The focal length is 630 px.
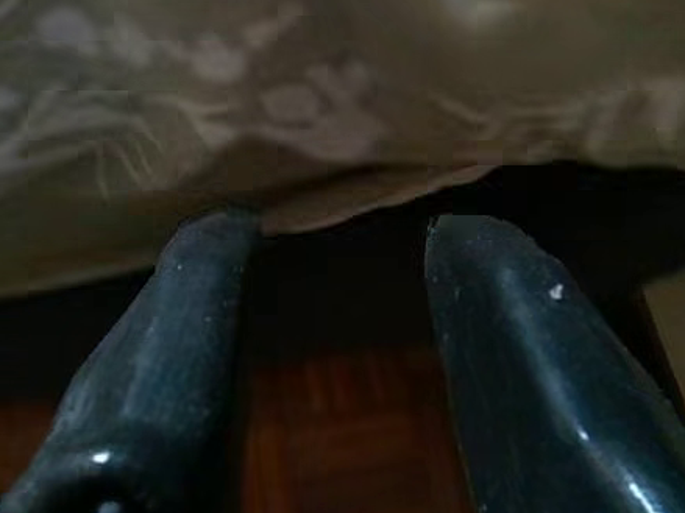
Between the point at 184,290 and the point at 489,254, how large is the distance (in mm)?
37

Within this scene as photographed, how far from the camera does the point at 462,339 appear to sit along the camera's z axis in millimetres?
80

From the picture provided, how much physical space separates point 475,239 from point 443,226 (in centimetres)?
1.3

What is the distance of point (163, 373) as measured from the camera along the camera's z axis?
6.0 centimetres

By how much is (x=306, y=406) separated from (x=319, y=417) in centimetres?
2.3

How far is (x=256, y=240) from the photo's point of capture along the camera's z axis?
0.293 ft

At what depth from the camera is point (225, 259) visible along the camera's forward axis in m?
0.08

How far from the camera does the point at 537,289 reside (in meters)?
0.07

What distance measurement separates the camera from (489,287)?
7.4 cm

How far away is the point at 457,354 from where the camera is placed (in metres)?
0.08

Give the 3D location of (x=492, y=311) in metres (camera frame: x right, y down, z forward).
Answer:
(0.017, 0.006, 0.072)

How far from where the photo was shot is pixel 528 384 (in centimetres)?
6.4

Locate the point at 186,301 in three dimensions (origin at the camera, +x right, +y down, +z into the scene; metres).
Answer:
(-0.017, 0.005, 0.068)

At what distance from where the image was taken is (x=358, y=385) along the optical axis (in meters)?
0.92

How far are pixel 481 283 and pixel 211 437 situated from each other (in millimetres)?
36

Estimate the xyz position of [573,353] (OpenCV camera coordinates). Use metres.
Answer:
(0.023, 0.009, 0.063)
